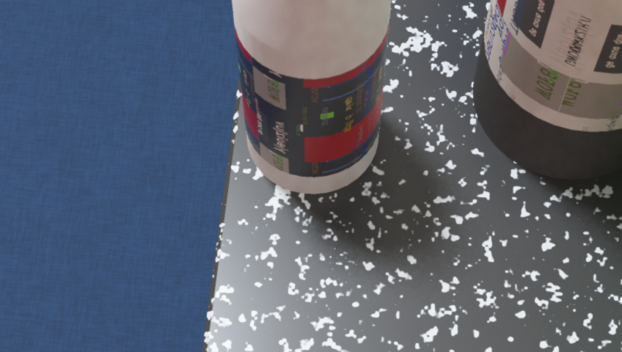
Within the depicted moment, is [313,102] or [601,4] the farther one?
[313,102]

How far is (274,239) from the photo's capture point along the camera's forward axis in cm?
48.2

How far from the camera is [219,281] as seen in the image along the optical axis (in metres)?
0.475

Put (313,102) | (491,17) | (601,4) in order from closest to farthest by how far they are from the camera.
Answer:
(601,4), (313,102), (491,17)

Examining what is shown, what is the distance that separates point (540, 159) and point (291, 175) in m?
0.097

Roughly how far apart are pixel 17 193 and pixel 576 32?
1082 millimetres

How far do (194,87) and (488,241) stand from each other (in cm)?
101.0

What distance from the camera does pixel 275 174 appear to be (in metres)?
0.485

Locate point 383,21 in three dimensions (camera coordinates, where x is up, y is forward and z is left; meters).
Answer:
(0.050, 0.407, -0.024)

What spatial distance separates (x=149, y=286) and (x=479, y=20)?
0.882 metres

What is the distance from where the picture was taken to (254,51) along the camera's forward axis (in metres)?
0.412

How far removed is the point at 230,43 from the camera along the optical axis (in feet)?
4.883

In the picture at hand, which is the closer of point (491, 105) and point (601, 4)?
point (601, 4)

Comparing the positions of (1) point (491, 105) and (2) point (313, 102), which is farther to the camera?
(1) point (491, 105)

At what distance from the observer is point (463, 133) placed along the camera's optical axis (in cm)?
50.2

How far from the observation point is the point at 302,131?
17.51 inches

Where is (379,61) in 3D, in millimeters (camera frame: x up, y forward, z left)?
(39, 427, -23)

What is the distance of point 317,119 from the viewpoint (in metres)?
0.436

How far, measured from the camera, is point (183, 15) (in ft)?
4.941

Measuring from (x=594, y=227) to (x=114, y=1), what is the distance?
1.113m

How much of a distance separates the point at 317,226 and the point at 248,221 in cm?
2.7

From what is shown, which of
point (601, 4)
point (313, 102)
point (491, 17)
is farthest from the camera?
point (491, 17)

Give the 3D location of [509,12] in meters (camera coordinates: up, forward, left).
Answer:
(0.056, 0.430, -0.068)
